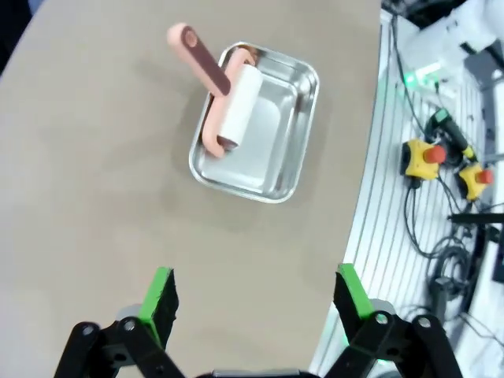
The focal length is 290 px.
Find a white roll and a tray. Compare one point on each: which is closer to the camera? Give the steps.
White roll: pixel (244, 94), depth: about 32.9 cm
Tray: pixel (260, 171), depth: about 37.4 cm
Comparison: 32.9 < 37.4
Closer to the camera: white roll
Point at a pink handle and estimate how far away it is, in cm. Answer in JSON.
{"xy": [184, 41], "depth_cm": 21.6}
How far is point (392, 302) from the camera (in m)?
0.58
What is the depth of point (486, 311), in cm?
61.1
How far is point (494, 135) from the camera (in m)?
0.66
